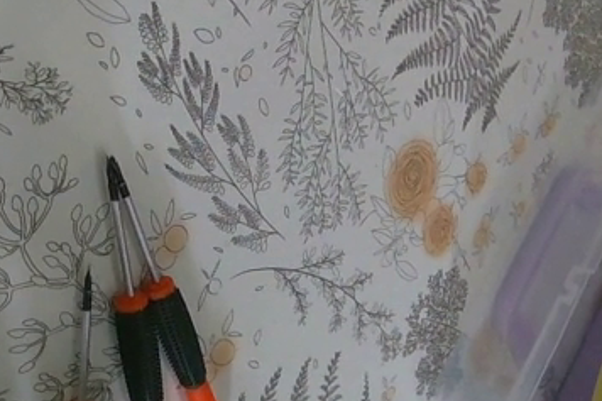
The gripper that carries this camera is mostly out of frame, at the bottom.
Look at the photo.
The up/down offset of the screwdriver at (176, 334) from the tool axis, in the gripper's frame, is 0.09 meters down.
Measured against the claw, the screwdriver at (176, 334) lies left.
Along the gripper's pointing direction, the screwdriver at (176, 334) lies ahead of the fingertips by 0.11 meters.
